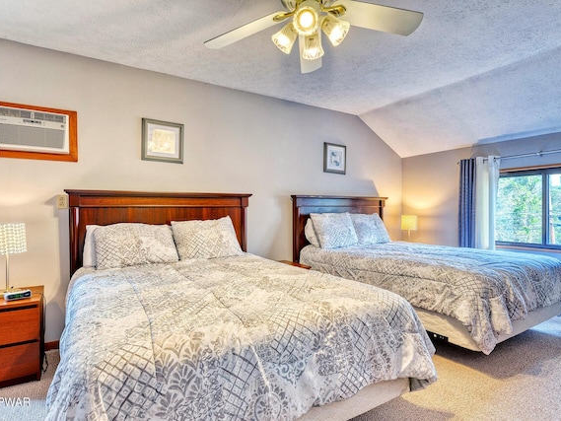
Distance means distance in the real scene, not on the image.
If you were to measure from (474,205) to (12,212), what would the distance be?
4.98m

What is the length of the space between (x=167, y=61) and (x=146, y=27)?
554mm

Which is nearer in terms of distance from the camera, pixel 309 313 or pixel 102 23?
pixel 309 313

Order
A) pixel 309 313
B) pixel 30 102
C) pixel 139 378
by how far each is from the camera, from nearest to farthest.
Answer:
pixel 139 378 → pixel 309 313 → pixel 30 102

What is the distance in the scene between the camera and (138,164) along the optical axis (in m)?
3.02

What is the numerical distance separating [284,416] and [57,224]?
242 cm

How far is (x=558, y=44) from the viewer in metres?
2.68

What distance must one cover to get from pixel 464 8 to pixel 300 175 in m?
2.35

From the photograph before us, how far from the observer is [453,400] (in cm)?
204

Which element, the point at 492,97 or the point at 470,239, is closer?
the point at 492,97

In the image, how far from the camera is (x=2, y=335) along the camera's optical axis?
203 cm

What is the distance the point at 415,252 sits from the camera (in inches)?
133

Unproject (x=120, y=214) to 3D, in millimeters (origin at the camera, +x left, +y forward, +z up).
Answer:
(1420, 2844, -36)

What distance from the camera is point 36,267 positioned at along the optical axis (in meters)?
2.57

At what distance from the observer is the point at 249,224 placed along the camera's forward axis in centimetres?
368

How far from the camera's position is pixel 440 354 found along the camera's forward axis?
2.71 metres

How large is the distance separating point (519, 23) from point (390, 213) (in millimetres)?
3174

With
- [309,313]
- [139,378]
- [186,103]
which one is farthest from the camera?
[186,103]

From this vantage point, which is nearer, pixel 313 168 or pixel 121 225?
pixel 121 225

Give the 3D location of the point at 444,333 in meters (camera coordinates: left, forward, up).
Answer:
(-1.27, 2.55, -0.96)

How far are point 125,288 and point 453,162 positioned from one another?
178 inches

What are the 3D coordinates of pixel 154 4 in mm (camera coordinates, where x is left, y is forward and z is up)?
(804, 2044, 1311)

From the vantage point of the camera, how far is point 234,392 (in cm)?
118
